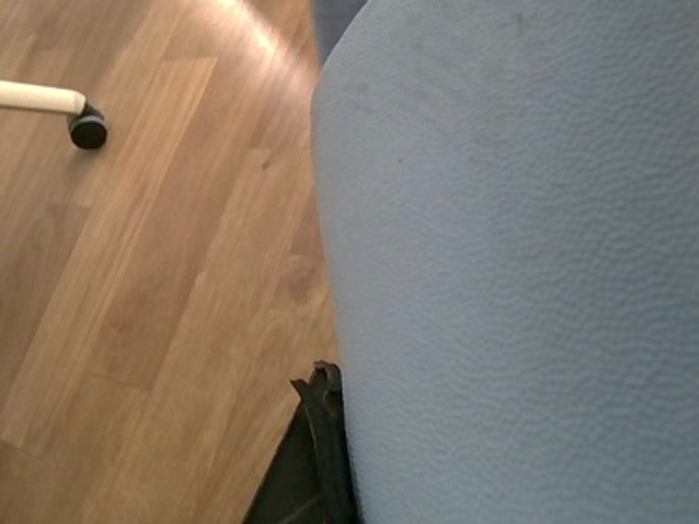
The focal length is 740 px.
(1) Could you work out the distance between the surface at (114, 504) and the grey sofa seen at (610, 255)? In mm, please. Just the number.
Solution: 749
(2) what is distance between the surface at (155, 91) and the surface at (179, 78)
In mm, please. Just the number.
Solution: 42
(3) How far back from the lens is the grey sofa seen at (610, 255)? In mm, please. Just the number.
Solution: 64
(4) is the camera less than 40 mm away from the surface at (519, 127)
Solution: no
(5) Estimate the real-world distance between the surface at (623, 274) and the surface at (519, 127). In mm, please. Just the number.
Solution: 16
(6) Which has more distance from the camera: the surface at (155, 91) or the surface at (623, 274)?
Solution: surface at (155, 91)
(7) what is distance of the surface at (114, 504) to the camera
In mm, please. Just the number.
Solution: 727
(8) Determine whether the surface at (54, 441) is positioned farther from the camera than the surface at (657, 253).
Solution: yes
